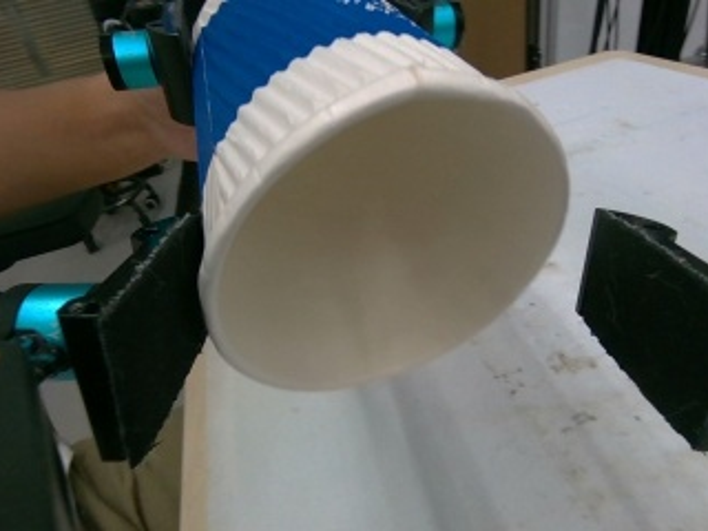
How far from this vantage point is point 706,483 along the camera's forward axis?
6.76 inches

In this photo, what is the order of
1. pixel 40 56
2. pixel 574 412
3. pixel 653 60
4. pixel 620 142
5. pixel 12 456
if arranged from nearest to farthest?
pixel 12 456 < pixel 574 412 < pixel 620 142 < pixel 653 60 < pixel 40 56

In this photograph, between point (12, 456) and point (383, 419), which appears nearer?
point (12, 456)

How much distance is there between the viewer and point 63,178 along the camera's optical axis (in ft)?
1.074

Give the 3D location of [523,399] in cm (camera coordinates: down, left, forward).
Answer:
(6.0, -7.6, 21.6)

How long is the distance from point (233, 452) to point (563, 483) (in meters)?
0.142

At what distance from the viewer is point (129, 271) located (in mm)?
78

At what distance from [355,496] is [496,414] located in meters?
0.071

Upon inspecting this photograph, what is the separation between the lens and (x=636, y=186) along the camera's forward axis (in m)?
0.338

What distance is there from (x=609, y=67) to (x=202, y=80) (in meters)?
0.583

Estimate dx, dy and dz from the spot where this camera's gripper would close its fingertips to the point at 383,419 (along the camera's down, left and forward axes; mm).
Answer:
(65, -4, 110)

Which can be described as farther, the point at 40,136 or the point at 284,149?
the point at 40,136

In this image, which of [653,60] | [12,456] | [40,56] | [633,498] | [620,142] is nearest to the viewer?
[12,456]

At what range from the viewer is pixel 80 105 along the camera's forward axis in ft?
0.980

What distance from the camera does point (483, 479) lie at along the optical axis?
189 mm

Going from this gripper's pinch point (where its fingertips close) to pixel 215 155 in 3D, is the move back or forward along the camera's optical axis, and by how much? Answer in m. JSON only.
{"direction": "back", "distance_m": 0.028}

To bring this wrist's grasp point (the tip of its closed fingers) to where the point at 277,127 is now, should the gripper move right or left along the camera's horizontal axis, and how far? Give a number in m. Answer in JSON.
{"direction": "left", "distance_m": 0.021}

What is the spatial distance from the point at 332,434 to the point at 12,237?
30.0 cm

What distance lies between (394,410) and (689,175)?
0.278 m

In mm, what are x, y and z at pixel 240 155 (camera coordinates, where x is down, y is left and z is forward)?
(-17, 18, 77)

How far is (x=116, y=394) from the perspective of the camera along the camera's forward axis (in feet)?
0.231

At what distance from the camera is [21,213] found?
37.6cm

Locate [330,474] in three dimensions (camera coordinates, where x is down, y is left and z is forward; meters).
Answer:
(0.089, 0.010, 0.205)

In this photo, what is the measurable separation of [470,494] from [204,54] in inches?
6.93

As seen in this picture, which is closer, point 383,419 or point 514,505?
point 514,505

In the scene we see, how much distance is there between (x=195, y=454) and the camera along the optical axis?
0.748 feet

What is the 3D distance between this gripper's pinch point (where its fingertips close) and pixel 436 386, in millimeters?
133
